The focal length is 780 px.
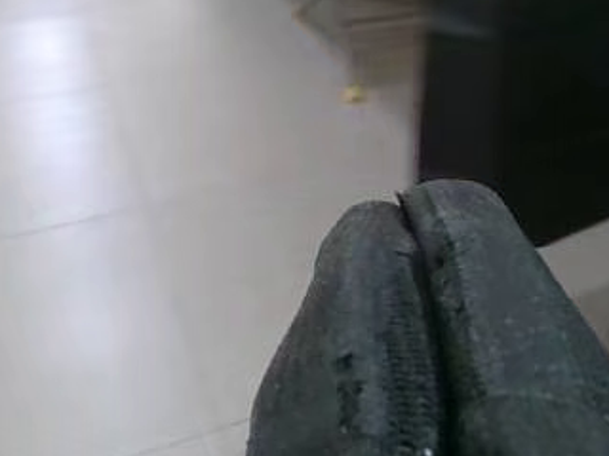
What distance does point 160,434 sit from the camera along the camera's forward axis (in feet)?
3.495

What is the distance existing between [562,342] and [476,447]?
1.3cm

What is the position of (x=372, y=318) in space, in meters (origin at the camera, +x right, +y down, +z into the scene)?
(0.006, 0.008, 0.070)

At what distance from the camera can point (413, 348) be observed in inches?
2.66

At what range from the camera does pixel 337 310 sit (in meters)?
0.073

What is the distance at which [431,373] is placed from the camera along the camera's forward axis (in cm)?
6.6

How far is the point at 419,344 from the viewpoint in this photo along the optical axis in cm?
6.8

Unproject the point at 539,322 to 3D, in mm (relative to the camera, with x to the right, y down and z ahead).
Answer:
(21, 8, 68)

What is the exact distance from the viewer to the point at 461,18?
78.9 cm

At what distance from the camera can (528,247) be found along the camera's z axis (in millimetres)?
79

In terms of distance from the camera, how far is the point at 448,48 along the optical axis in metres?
0.812

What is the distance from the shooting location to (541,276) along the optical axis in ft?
0.244

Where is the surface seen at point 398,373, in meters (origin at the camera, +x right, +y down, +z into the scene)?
(0.008, 0.012, 0.065)
